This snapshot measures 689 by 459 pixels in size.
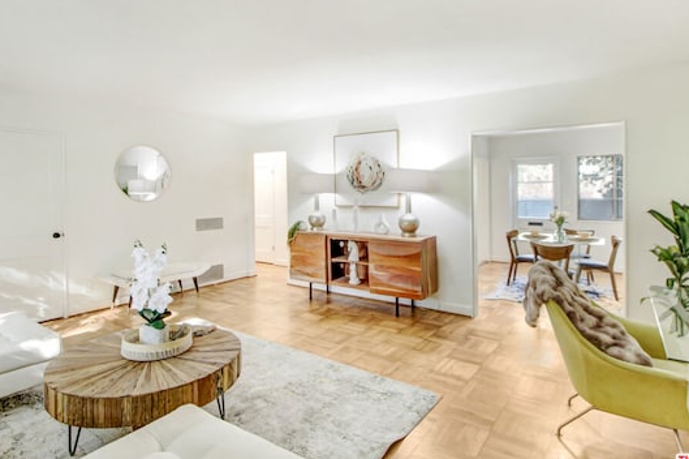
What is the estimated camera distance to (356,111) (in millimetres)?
5172

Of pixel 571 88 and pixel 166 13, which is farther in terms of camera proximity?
pixel 571 88

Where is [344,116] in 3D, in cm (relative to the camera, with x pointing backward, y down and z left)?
(-530, -145, 1)

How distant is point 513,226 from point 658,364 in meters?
5.58

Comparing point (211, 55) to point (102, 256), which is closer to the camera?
point (211, 55)

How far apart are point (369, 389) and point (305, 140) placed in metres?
3.69

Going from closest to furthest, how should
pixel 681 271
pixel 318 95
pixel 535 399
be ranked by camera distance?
1. pixel 535 399
2. pixel 681 271
3. pixel 318 95

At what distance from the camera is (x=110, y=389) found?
1900 millimetres

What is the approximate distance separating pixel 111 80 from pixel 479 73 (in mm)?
3302

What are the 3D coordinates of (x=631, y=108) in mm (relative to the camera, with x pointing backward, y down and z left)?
(-3749, -1050, -2475)

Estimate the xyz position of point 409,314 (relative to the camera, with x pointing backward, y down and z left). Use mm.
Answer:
(-4670, 940, -709)

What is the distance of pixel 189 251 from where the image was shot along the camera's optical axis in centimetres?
562

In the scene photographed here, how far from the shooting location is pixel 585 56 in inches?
129

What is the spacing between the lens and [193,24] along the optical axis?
2.49 metres

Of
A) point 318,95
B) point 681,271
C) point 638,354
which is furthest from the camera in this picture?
point 318,95

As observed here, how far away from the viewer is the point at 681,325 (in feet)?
7.08

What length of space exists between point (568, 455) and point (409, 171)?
302 cm

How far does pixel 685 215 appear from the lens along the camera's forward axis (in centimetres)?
342

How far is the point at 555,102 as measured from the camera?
4036 mm

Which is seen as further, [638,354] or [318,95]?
[318,95]

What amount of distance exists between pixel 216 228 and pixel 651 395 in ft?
17.1

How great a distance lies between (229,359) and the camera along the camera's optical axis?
7.40 feet

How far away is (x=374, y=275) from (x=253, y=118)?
2.76 m
